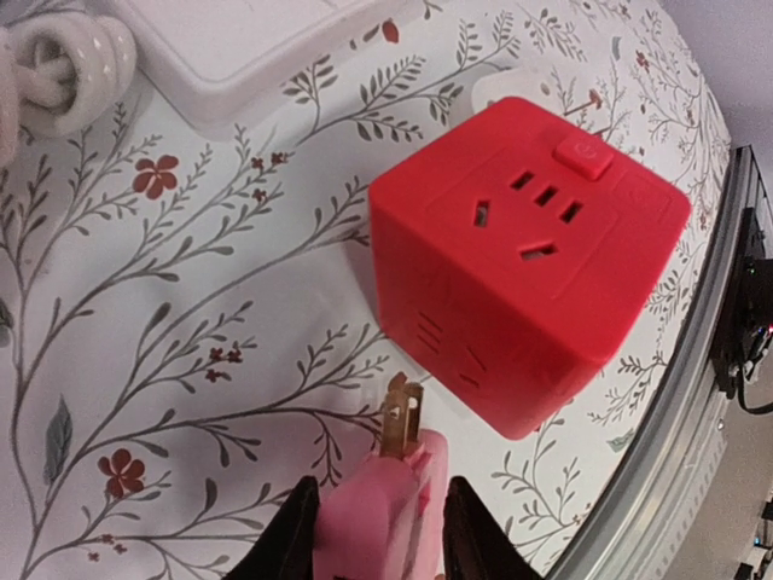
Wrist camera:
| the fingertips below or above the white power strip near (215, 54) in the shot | below |
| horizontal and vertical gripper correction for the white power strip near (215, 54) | left 4.1 cm, up 10.2 cm |
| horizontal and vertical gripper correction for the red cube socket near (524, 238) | right 2.7 cm, up 6.3 cm |
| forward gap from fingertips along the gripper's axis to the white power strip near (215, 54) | 3.8 cm |
